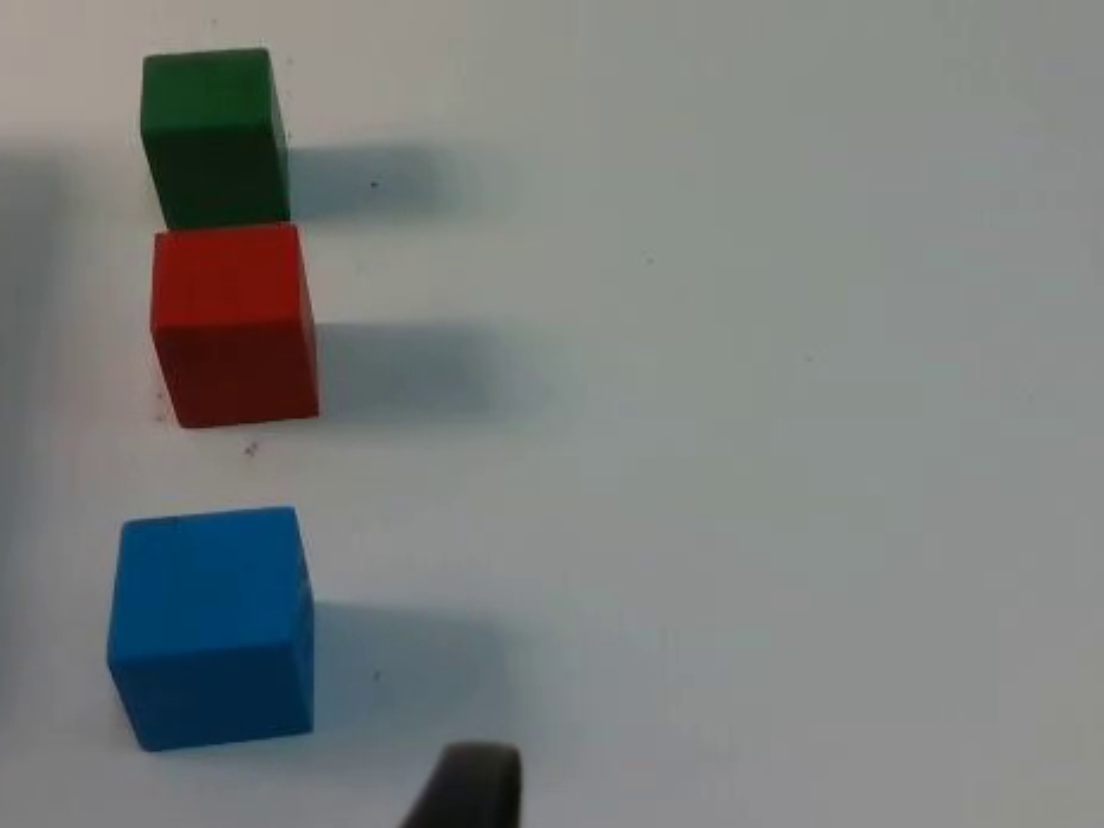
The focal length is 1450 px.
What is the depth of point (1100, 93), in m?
0.66
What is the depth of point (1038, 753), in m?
0.43
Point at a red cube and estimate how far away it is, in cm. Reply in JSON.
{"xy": [234, 334], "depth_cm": 48.6}
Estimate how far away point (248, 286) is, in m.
0.49
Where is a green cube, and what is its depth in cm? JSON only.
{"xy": [212, 132], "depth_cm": 55.0}
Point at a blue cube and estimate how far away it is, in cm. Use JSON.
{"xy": [212, 638], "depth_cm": 39.8}
